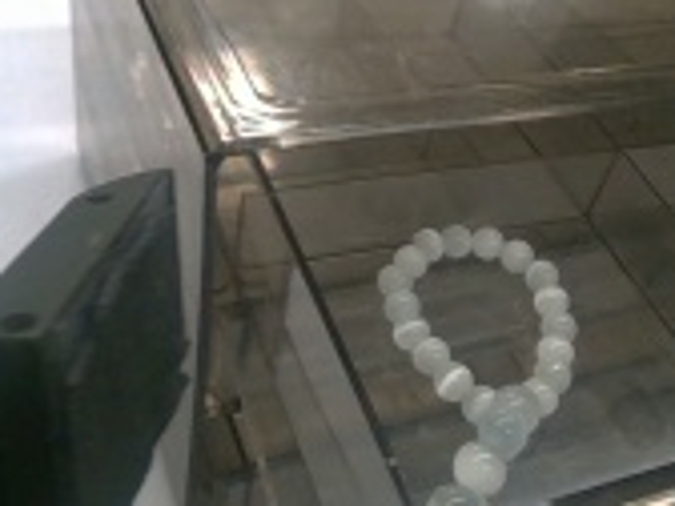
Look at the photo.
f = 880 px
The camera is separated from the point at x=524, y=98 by 14 centimetres.
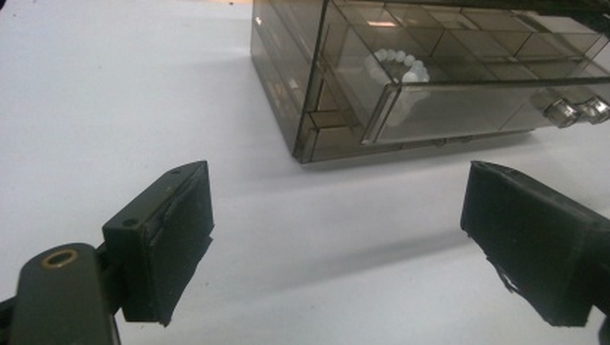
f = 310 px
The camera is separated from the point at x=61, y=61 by 24 centimetres.
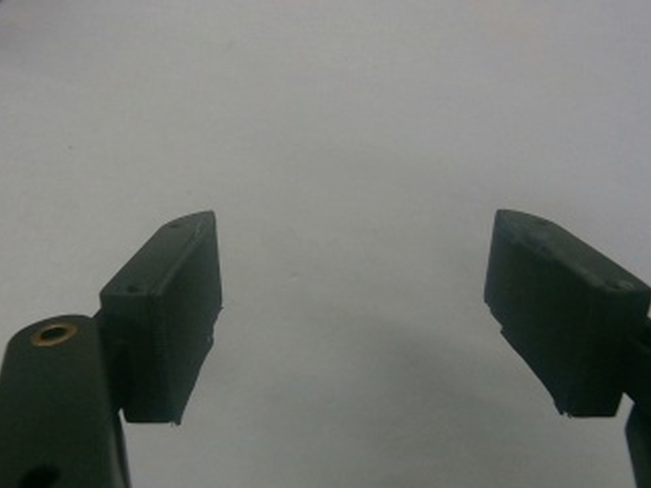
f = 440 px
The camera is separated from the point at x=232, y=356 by 14 centimetres.
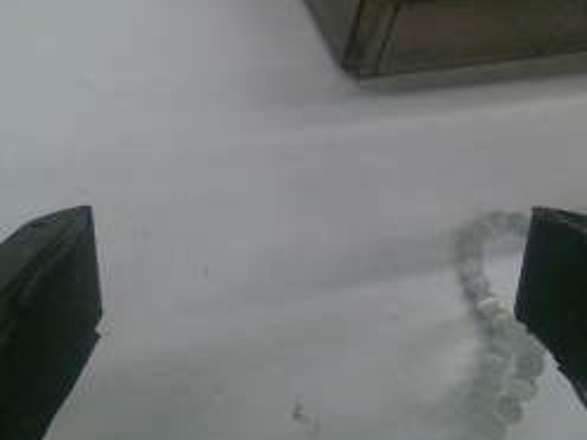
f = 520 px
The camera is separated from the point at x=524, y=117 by 20 centimetres.
